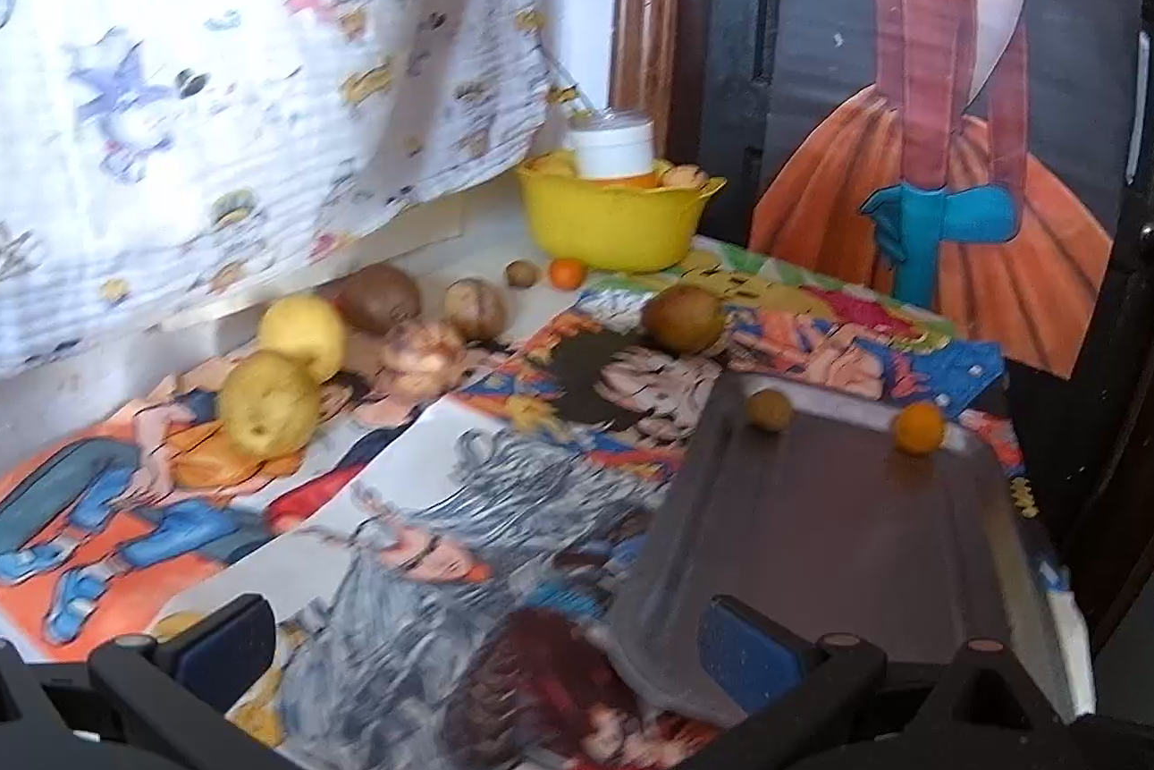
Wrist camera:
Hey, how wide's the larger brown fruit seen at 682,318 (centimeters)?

That'd be about 5.9 centimeters.

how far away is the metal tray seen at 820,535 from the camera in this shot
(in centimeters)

Maybe 30.1 centimeters.

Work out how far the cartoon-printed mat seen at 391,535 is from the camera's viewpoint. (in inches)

The depth is 11.3 inches.

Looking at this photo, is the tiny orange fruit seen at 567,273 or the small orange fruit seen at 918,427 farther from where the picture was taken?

The tiny orange fruit lies farther out.

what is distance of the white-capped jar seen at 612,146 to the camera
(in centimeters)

The white-capped jar seen at 612,146 sits about 58.0 centimeters away.

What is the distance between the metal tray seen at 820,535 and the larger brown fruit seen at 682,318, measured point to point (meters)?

Somewhere around 0.214 meters.

